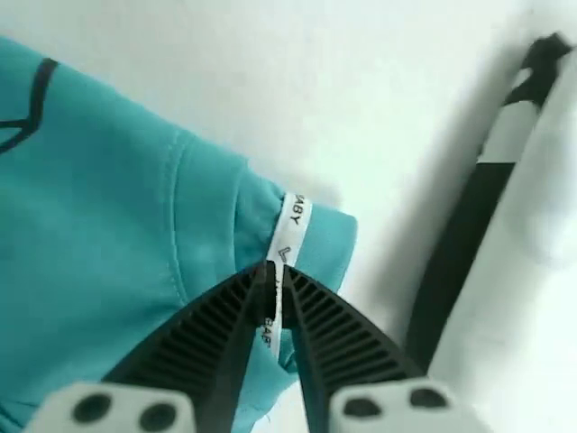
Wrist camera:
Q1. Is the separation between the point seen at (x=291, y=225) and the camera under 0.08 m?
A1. no

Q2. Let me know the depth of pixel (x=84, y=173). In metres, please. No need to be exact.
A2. 0.13 m

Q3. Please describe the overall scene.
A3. A piece of teal fabric with a white lettered strip lies on a pale surface, with the dark fingers of a gripper in front of it. On the right is a blurred object or material in black and white.

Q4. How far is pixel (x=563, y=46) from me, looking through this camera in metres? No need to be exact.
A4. 0.13 m

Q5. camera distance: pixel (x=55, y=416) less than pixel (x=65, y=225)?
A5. yes

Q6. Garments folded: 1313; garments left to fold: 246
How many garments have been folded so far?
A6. 1313 garments

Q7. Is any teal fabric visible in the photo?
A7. Yes, it is.

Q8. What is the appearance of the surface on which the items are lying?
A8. A plain, pale, whitish surface

